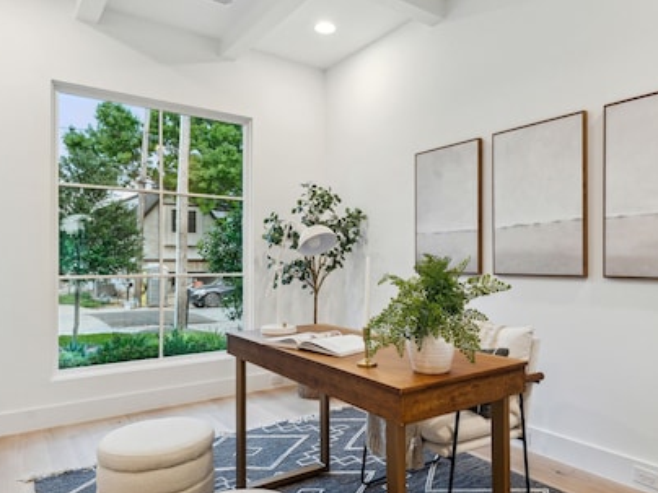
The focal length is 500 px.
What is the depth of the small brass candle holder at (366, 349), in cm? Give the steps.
Opposite edges: (368, 324), (362, 368)
Real size ≈ 15.8 cm
Size in the image = √((368 - 362)² + (368 - 324)²) = 44 px
Distance from the camera = focal length × real size / size in the image = 500 × 15.8 / 44 = 179.5 cm
